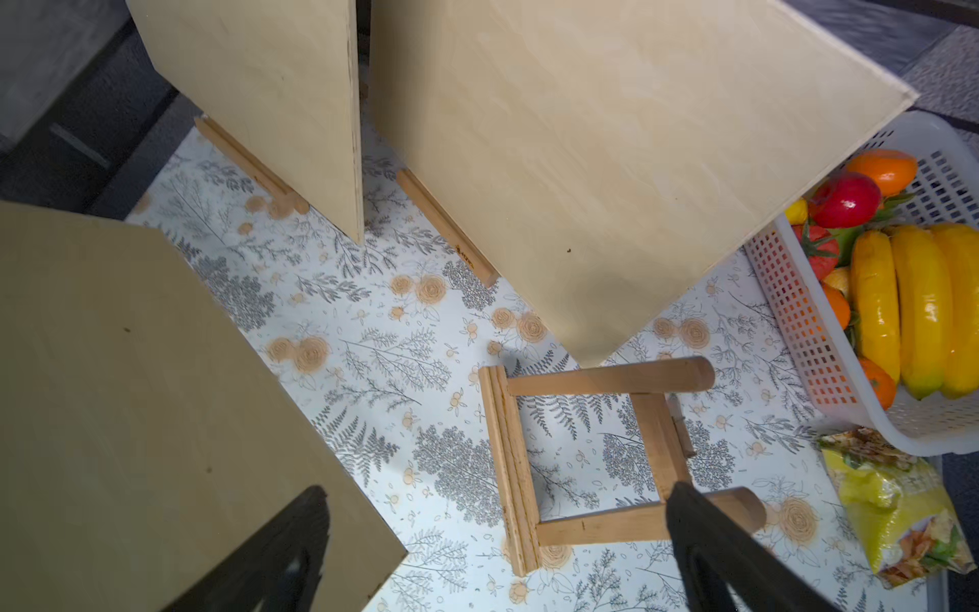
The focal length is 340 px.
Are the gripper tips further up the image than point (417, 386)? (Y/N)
N
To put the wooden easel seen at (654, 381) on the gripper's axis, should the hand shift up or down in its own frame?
Down
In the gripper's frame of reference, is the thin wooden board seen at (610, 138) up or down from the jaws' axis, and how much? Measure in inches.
Up by 3 inches
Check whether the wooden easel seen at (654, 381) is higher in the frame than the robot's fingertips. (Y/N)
Y
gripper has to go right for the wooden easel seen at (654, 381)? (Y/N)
Y
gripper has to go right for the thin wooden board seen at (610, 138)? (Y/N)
Y
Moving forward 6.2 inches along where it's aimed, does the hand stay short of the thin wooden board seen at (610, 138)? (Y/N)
Y
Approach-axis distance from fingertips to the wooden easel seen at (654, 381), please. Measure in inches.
Around 4 inches
